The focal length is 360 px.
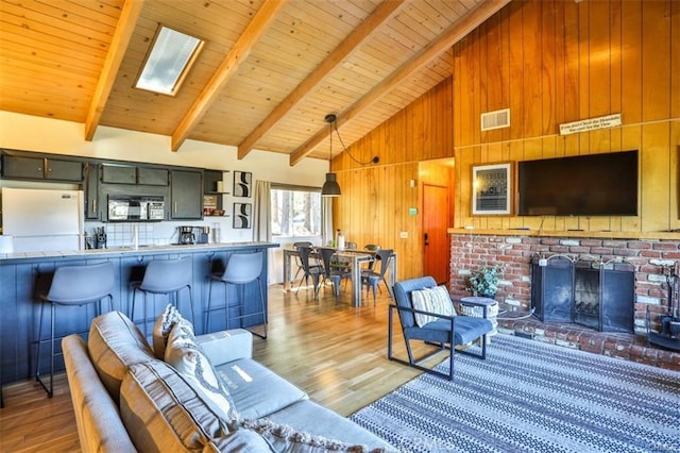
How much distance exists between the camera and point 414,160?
7.13m

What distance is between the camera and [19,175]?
4609mm

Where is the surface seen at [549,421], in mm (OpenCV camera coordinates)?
(1454, 1351, 2514)

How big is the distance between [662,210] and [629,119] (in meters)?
1.05

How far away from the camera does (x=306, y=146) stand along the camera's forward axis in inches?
303

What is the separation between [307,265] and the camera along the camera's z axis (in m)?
6.26

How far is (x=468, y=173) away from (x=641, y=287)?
8.05 ft

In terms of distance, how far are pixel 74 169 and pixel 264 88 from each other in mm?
2895

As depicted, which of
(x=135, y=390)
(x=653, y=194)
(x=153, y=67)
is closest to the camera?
(x=135, y=390)

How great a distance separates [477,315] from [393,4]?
377 cm

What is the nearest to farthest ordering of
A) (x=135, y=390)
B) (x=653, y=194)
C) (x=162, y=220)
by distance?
(x=135, y=390), (x=653, y=194), (x=162, y=220)

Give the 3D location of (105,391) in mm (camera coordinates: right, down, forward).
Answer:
(-784, 553, 1214)

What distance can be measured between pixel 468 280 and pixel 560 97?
106 inches

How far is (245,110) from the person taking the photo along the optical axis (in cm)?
599

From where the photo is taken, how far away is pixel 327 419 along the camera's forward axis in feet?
5.55

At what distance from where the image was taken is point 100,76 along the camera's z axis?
4461mm

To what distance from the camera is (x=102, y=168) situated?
5.29m

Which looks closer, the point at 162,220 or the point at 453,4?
the point at 453,4

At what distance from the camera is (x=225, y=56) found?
4.66 meters

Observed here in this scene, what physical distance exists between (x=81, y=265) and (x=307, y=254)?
138 inches

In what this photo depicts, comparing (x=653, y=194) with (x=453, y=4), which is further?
(x=453, y=4)

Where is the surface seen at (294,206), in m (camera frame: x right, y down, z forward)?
(-1.04, -0.45, 8.32)
